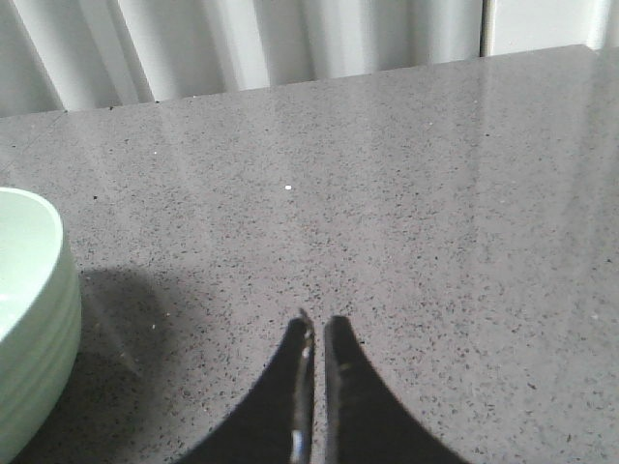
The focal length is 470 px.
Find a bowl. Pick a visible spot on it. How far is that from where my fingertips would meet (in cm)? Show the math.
Where the fingertips would meet: pixel (316, 350), depth ≈ 11.7 cm
Bowl: pixel (40, 287), depth ≈ 20.2 cm
Forward = object depth − fingertip depth = 20.2 − 11.7 = 8.5 cm
Right of the fingertips ≈ -11.6 cm
Down from the fingertips ≈ -0.4 cm
Straight-line distance = √(forward² + right² + down²) = √(8.5² + (-11.6)² + (-0.4)²) = 14.4 cm
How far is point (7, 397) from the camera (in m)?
0.189
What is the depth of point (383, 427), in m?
0.070
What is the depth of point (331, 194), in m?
0.399
